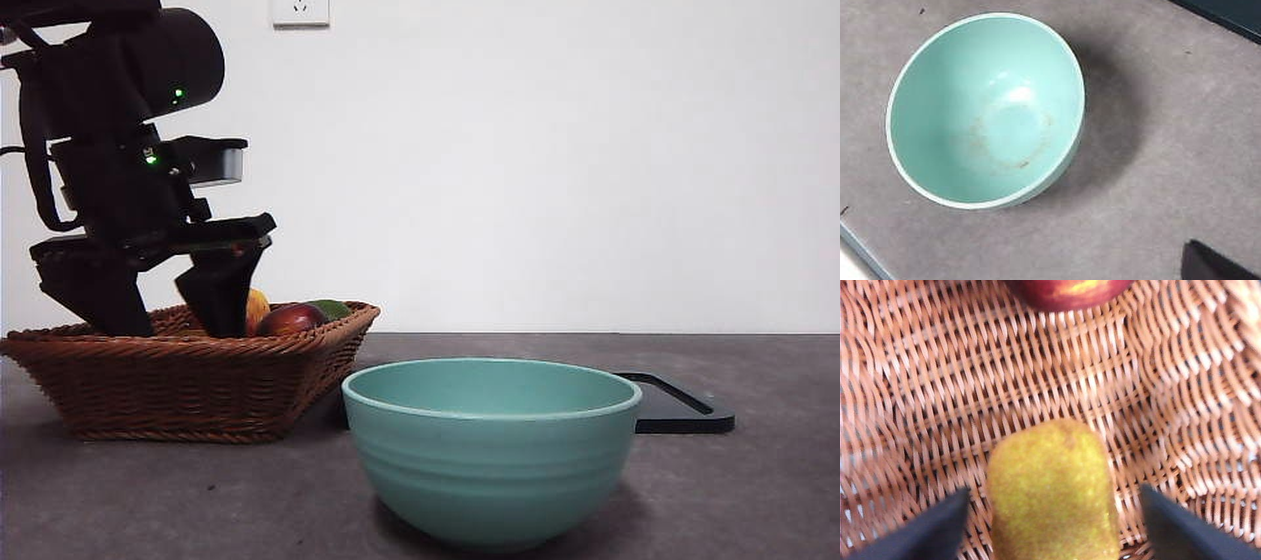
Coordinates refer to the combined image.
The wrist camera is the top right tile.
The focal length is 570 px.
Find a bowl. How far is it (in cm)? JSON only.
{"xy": [986, 111], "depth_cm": 38.2}
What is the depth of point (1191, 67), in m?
0.350
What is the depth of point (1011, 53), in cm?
36.5
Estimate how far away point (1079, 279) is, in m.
0.327
